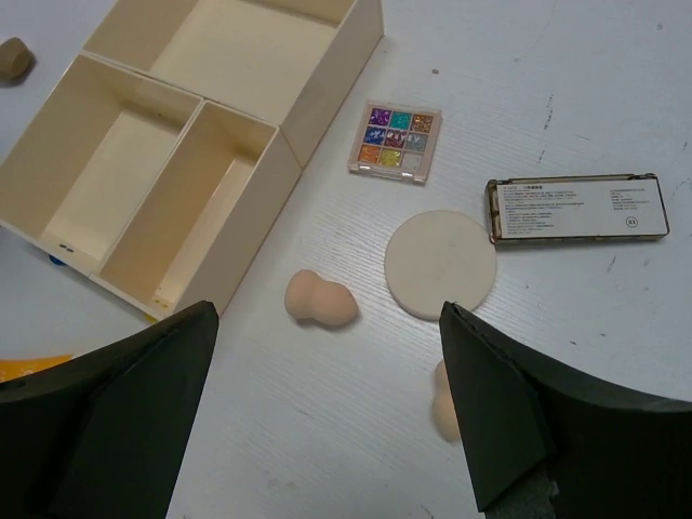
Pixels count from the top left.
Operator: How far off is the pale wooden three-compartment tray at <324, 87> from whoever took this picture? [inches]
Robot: 14.0 in
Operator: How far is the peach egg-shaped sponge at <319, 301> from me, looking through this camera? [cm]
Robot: 32.1 cm
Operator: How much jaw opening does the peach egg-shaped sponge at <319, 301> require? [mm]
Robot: 33 mm
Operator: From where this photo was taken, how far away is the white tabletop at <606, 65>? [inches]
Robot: 14.4 in
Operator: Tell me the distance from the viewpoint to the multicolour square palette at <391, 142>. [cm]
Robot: 37.7 cm
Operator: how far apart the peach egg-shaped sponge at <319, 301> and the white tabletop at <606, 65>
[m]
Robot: 0.323 m
